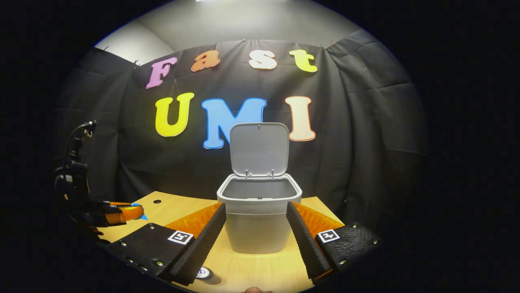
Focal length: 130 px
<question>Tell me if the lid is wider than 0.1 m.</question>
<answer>yes</answer>
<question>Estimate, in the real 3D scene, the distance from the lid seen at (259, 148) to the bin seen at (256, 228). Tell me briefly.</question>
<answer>The lid and the bin are 0.275 m apart.</answer>
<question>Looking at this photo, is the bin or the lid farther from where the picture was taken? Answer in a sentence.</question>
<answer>In terms of distance to the camera, between the bin and the lid the larger belongs to the lid.</answer>
